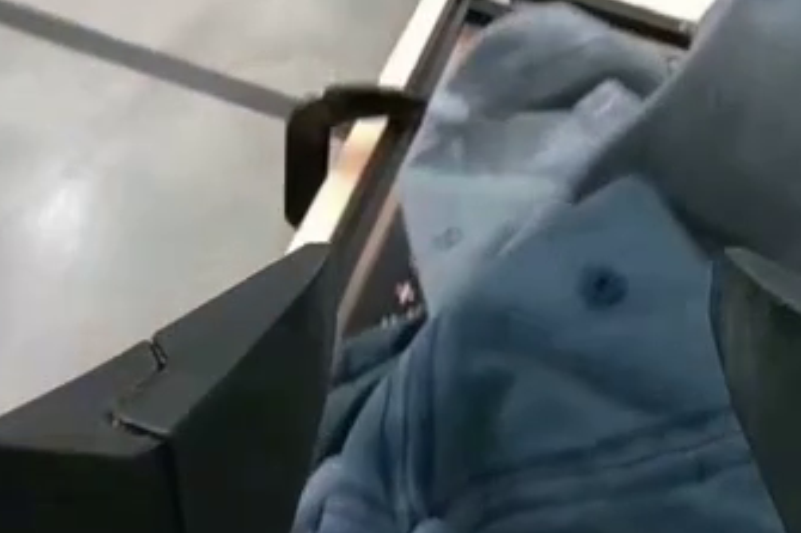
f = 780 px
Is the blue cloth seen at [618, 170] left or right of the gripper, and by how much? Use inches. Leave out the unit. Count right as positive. 1.1
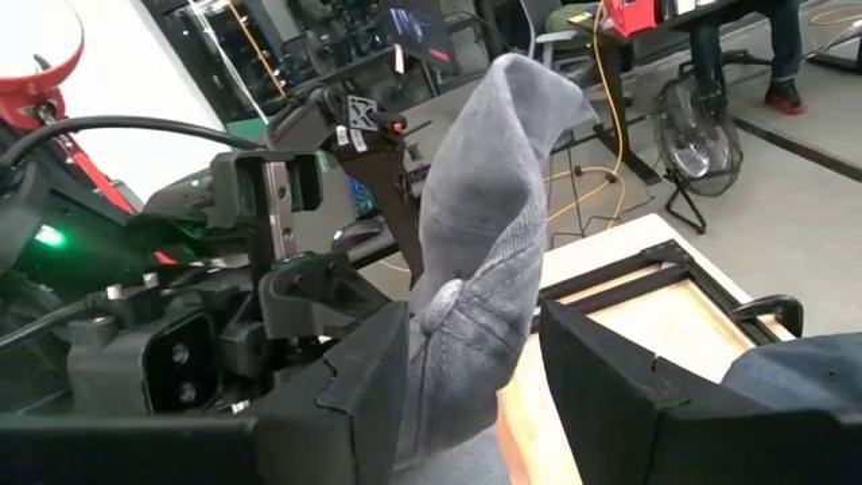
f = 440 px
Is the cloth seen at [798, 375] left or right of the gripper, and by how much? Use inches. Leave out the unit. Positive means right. 10.6
